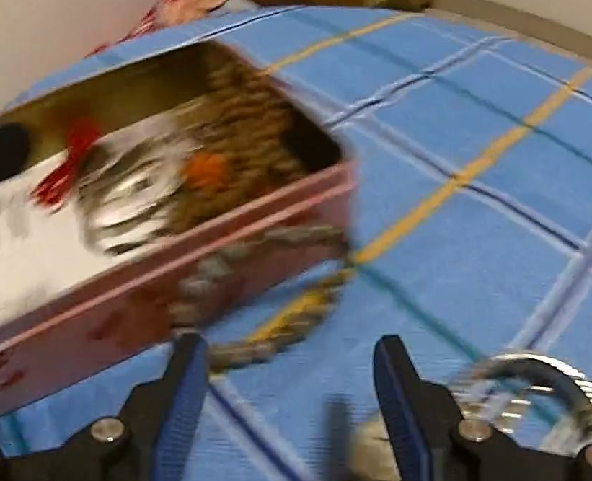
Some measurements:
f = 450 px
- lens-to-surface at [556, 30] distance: 166.2 centimetres
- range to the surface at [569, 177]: 21.2 centimetres
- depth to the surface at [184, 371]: 9.4 centimetres
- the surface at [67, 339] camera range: 13.3 centimetres
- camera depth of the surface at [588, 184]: 20.7 centimetres
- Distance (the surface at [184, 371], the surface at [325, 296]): 9.1 centimetres
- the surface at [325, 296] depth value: 17.6 centimetres
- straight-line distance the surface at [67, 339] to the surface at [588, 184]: 26.0 centimetres
